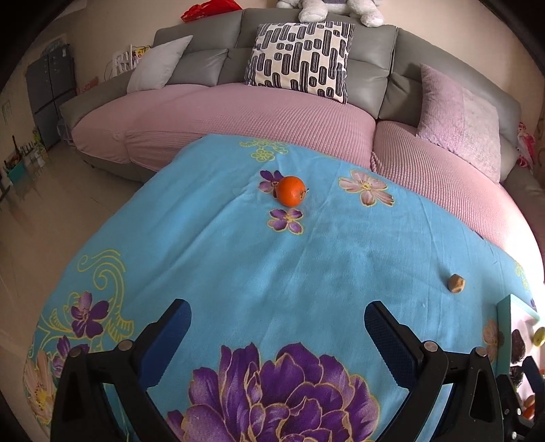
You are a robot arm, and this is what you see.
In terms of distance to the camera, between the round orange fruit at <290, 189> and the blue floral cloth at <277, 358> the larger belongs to the round orange fruit.
